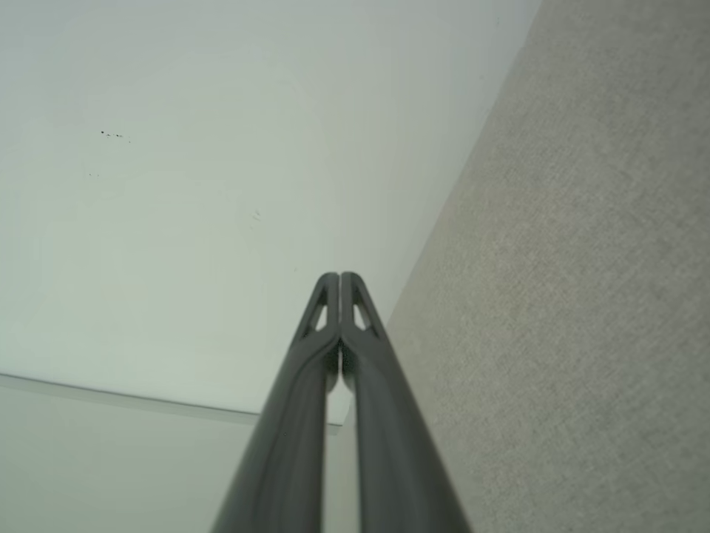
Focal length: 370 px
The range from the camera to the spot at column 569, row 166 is 22.9 centimetres.
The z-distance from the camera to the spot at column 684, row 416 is 14.3 centimetres.
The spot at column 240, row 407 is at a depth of 97.4 centimetres.
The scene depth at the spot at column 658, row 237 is 16.5 centimetres.
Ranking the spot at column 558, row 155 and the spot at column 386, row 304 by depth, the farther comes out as the spot at column 386, row 304.
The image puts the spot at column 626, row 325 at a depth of 17.2 centimetres.
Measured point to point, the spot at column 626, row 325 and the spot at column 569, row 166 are 10.6 centimetres apart.
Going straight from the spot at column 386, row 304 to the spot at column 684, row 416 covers 61.9 centimetres.
